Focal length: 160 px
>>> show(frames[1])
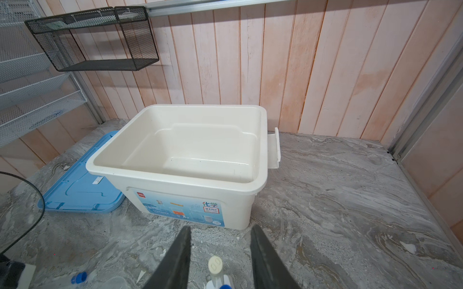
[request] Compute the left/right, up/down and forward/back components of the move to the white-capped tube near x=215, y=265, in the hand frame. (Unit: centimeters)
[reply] left 0.3 cm, down 9.4 cm, forward 3.3 cm
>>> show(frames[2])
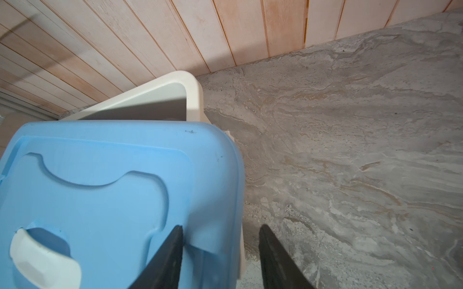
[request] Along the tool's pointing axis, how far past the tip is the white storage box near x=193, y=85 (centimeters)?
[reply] approx. 9.3 cm
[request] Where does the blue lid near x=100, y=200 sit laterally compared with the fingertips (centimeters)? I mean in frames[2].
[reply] left 9.8 cm
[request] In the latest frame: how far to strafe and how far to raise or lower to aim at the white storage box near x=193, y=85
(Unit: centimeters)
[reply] left 2.3 cm, up 6.4 cm
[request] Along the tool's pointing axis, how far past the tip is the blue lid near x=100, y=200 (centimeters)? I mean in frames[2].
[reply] approx. 3.9 cm
